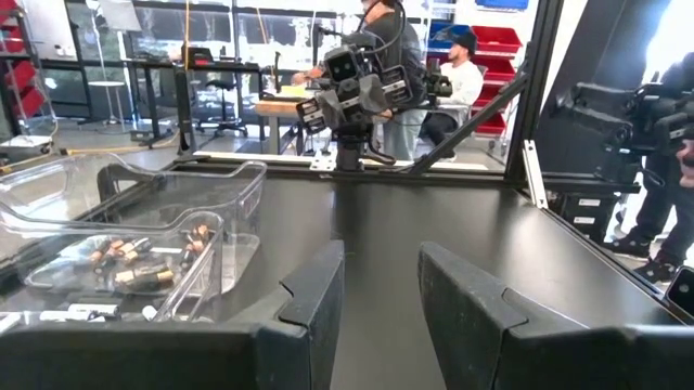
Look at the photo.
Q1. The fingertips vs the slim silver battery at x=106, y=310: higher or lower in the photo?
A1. higher

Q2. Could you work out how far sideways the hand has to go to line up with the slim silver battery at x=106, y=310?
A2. 0.230m to the left

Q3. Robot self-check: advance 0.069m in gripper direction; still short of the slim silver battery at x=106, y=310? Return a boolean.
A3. true

